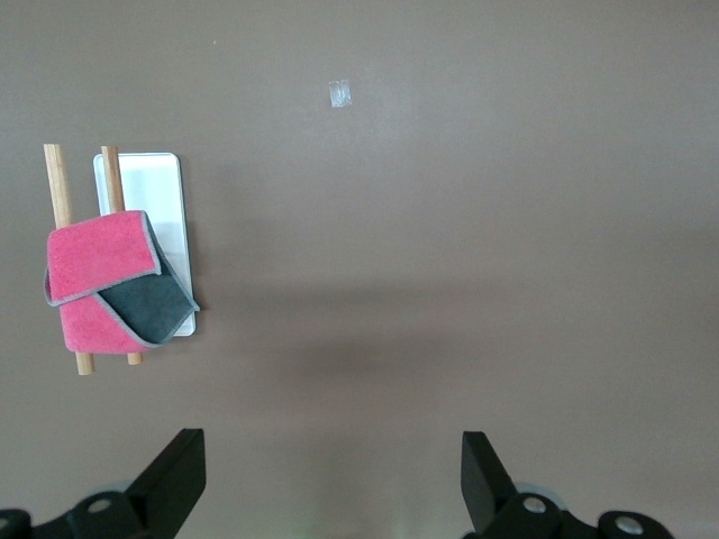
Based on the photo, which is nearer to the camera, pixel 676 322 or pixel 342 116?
pixel 342 116

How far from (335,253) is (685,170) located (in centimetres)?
45.3

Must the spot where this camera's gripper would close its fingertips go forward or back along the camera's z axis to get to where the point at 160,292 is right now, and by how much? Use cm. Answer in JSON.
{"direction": "forward", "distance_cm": 34.5}

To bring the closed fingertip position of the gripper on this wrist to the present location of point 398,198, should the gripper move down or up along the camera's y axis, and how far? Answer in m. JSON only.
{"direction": "up", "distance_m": 0.159}

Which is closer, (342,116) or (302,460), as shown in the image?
(342,116)

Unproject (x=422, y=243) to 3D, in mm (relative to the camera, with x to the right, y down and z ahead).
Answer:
(77, -40, 563)

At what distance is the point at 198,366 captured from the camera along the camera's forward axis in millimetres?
600

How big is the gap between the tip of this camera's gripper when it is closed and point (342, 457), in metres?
0.502

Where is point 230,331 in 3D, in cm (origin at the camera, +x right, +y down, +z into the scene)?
(-17.9, 7.8, 59.0)

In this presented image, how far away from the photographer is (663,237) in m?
0.556

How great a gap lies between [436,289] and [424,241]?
0.065 metres

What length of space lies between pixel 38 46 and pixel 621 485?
96.9 cm

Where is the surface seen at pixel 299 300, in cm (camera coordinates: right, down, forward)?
(-8.5, 3.5, 58.0)

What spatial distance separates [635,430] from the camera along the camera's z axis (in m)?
0.609

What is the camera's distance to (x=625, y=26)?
0.509 metres

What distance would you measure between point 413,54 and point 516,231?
0.252 m

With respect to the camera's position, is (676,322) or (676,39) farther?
(676,322)

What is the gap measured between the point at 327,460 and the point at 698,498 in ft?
1.771

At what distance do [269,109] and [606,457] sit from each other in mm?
662

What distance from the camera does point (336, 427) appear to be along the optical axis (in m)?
0.615

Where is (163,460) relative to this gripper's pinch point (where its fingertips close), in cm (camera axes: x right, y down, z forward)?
(-4.8, -0.7, -3.7)

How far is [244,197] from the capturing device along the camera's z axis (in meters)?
0.555

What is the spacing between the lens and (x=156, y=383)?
0.607 m

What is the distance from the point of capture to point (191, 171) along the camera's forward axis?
549 millimetres

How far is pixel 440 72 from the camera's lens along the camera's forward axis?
0.522 meters
